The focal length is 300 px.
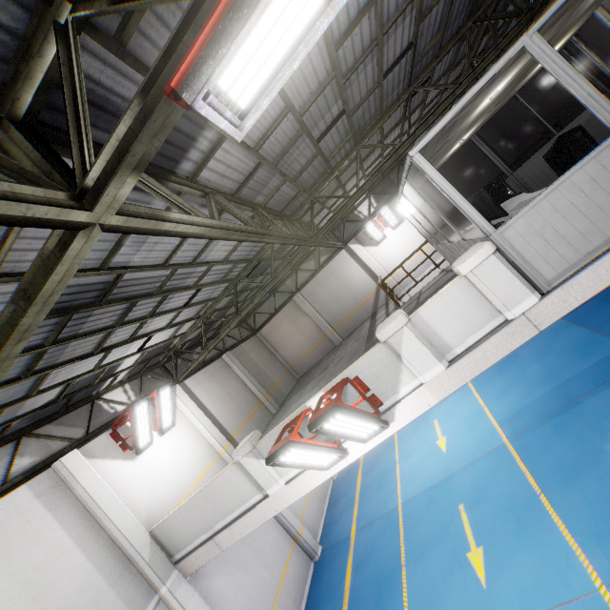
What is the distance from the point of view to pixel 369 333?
522 inches

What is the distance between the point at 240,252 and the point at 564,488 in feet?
31.3

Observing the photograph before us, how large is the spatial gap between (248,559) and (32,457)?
6.53 meters

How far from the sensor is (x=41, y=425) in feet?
25.3

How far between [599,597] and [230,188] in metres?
9.20

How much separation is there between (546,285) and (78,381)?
33.2ft

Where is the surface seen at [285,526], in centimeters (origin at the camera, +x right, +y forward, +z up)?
(-69, 1081, -786)

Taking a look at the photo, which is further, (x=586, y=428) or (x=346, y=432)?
(x=586, y=428)

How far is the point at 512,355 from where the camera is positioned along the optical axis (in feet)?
39.0

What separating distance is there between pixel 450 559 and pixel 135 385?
34.0 ft

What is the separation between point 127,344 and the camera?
26.6 feet

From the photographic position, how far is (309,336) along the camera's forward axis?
18.2 meters

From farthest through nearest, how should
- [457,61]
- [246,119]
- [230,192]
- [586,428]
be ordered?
[457,61]
[586,428]
[230,192]
[246,119]

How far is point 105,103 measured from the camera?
9.56 ft

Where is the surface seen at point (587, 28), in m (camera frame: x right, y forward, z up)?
(11.90, 12.84, 11.66)

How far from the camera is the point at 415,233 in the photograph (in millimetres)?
15852

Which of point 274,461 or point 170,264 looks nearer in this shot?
point 274,461

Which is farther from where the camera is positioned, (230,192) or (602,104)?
(230,192)

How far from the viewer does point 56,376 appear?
6617mm

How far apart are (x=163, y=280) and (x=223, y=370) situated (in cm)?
850

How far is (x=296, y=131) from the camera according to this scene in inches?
231

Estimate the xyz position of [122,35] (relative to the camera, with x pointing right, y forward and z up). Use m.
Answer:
(-1.51, 2.52, 2.22)

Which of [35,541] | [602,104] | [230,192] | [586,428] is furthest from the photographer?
[586,428]
